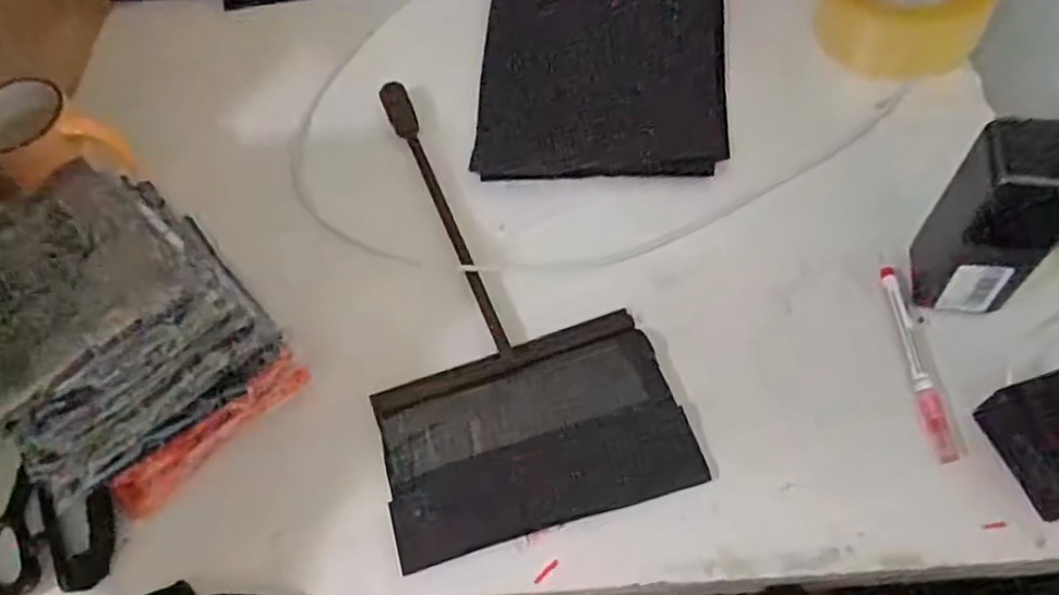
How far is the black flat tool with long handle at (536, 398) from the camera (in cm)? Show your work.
Opposite edges: (400, 84), (403, 575)
Physical size across the view ≈ 36.1 cm
Size in the image = √((403 − 400)² + (575 − 84)²) = 491 px
Focal length ≈ 750 px
Depth = focal length × physical size / size in the image = 750 × 36.1 / 491 = 55.1 cm
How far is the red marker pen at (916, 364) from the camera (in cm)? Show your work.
Opposite edges: (886, 265), (951, 463)
Physical size across the view ≈ 13.5 cm
Size in the image = √((951 − 886)² + (463 − 265)²) = 208 px
Depth = focal length × physical size / size in the image = 750 × 13.5 / 208 = 48.7 cm
